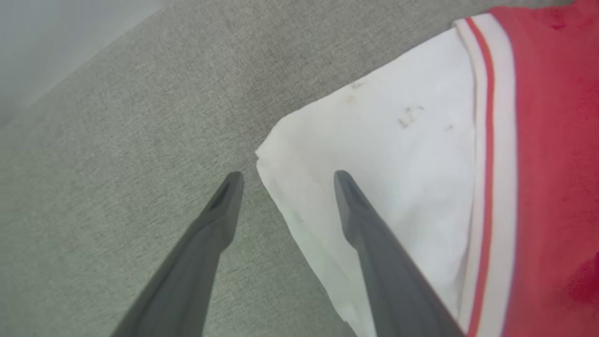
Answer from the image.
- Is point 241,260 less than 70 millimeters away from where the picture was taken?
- no
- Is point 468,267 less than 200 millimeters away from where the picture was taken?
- yes
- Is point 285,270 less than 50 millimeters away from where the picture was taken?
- no
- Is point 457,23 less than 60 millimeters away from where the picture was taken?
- no
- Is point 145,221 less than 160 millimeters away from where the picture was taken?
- yes
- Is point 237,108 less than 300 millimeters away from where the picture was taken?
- yes
